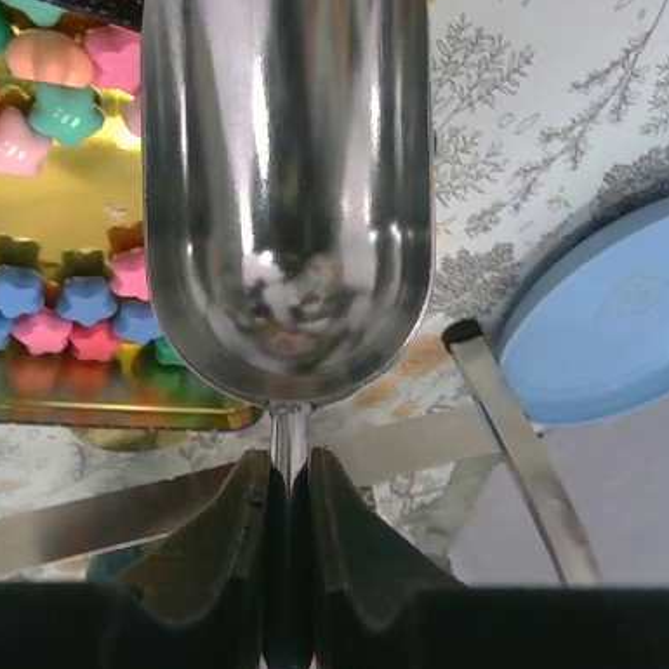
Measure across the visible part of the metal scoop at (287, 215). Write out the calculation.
True span ≈ 5.1 cm
Edge pixels: (146, 215), (430, 215)
Span in the image = 430 − 146 = 284 px
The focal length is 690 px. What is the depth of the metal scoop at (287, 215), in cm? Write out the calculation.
Depth = focal length × true span ÷ span in the image = 690 × 5.1 ÷ 284 = 12.4 cm
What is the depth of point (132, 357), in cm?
31.8
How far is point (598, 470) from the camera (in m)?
0.520
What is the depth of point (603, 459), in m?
0.519
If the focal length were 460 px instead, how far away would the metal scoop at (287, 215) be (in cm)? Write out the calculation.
Depth = focal length × true span ÷ span in the image = 460 × 5.1 ÷ 284 = 8.3 cm
